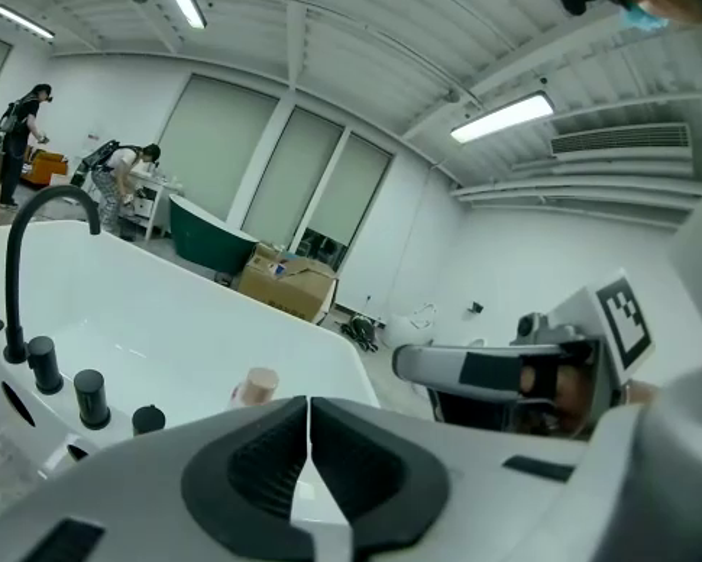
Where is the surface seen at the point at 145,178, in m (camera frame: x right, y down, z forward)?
(-2.612, -1.415, 1.961)

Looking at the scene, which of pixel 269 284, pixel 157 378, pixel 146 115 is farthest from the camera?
pixel 146 115

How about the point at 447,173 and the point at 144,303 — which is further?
the point at 447,173

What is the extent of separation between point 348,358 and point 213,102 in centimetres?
403.4

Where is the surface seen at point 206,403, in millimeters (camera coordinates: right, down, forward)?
(-598, 529, 723)

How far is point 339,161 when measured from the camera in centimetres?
317.5

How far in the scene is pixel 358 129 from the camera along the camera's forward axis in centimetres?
306.8

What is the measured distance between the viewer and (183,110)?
7.582 feet

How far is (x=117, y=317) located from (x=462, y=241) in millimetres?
4265

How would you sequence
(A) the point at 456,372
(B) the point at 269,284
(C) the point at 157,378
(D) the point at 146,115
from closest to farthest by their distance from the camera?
(A) the point at 456,372, (C) the point at 157,378, (B) the point at 269,284, (D) the point at 146,115

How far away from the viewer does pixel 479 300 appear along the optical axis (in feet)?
9.577

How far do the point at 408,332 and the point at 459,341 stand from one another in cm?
71.0

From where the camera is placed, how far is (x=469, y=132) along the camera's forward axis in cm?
210.0

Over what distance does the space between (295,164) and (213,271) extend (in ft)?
6.567

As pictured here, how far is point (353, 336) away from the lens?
2839 millimetres

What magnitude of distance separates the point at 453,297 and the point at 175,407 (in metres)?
3.531

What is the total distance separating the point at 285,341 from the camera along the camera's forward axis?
2.918 ft

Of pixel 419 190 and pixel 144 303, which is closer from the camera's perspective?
pixel 144 303

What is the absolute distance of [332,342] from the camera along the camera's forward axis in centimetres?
93.3

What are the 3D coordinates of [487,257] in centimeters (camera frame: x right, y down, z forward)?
(201.1, -35.7, 309.0)

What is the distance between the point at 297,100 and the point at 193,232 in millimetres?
2493

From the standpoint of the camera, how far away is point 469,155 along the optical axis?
9.458ft

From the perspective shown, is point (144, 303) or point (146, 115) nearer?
point (144, 303)
